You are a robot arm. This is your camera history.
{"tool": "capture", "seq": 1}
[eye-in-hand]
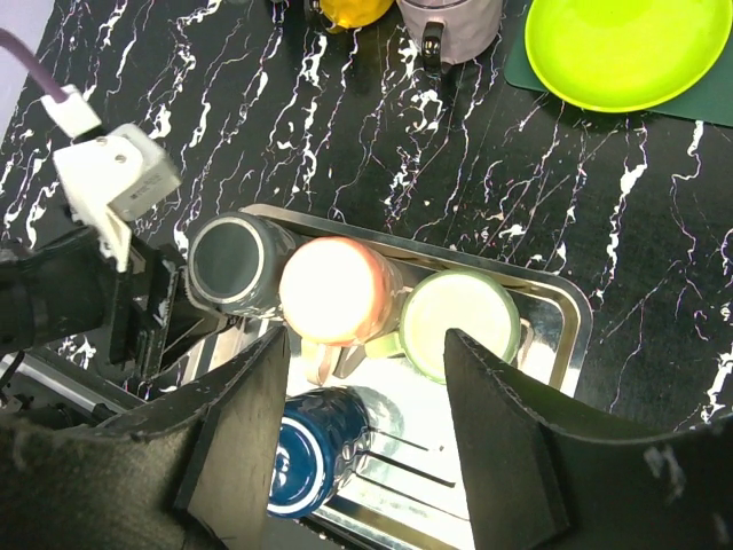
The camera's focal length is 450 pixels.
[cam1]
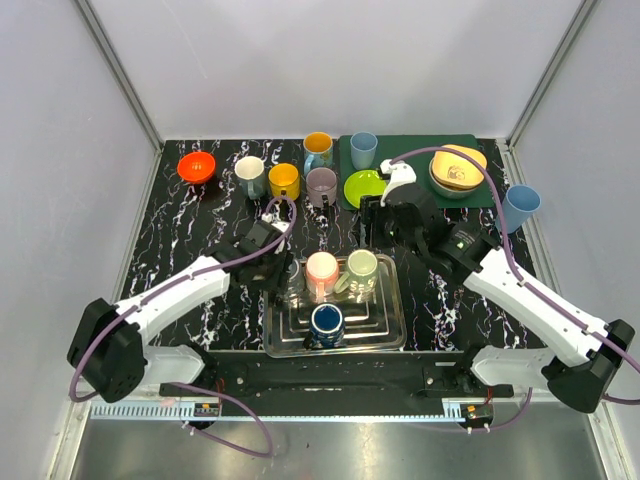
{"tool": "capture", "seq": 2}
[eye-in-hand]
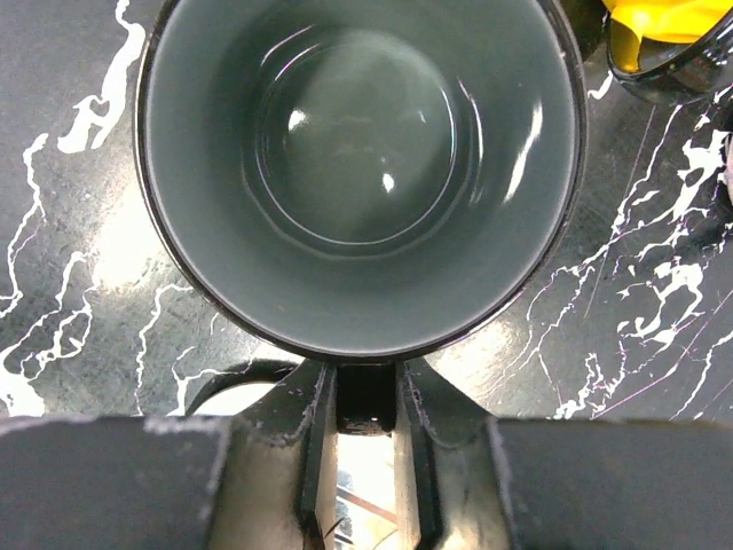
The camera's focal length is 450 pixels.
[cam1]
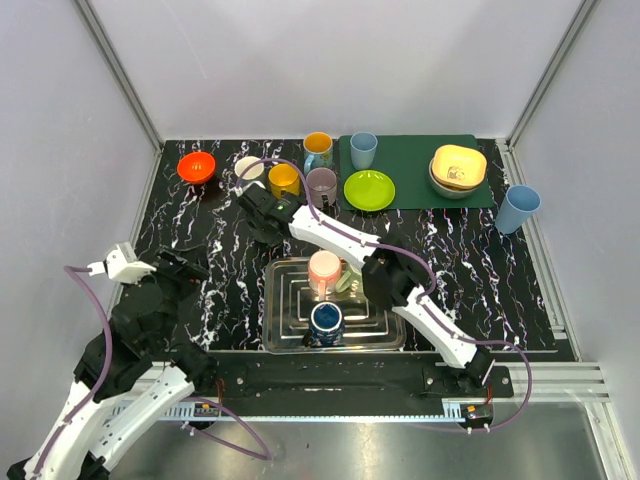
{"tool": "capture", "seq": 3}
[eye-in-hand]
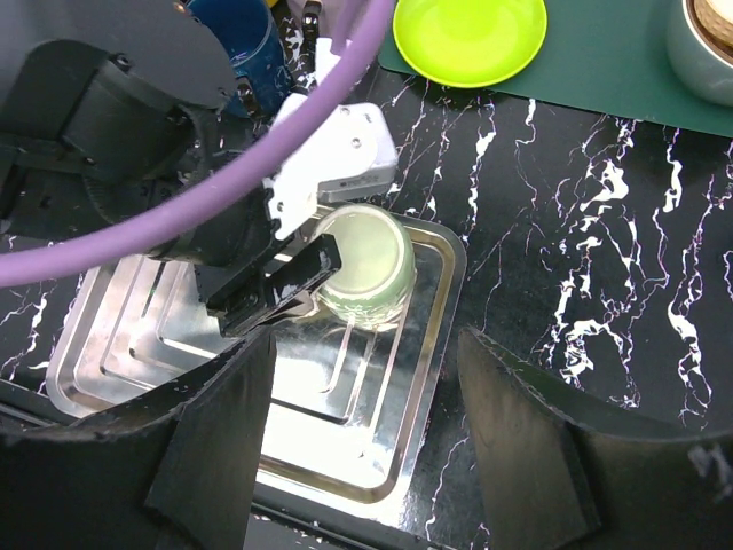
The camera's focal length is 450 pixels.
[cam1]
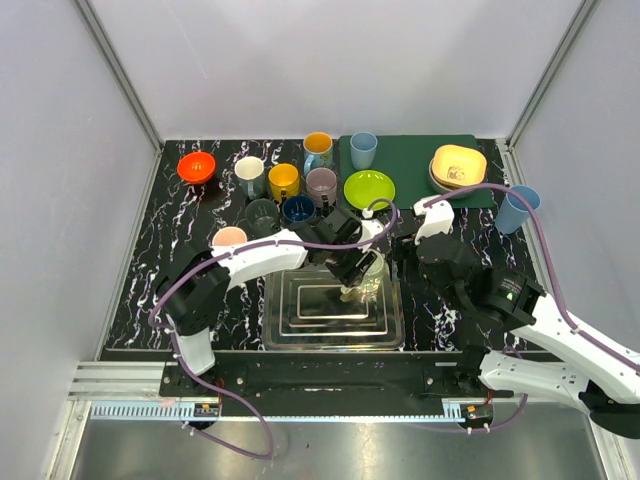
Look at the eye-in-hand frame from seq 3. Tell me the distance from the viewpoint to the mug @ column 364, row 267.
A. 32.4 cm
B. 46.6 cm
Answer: A
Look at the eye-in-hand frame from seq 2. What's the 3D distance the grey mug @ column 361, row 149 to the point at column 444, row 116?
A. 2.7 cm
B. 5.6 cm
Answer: A
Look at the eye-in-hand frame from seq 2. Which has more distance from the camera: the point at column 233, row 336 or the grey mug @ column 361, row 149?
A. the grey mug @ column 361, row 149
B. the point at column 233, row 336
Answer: B
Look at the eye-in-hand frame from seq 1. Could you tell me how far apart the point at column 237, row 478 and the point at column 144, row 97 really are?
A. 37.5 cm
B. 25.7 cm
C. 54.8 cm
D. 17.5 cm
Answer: C
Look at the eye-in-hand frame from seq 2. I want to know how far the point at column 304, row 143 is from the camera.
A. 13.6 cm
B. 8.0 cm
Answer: A
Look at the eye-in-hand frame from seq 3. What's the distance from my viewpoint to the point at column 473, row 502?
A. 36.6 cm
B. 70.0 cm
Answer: A
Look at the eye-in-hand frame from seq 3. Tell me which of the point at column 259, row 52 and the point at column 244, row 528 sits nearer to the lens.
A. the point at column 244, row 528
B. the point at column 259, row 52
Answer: A
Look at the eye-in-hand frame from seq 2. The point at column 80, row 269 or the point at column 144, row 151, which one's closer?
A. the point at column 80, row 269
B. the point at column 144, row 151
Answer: B
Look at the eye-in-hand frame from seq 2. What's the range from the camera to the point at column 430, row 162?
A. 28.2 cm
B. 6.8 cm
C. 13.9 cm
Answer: C
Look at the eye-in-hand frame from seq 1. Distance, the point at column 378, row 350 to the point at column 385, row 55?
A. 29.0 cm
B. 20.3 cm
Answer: A
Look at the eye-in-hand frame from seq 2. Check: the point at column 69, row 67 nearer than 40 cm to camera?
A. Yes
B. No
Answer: A
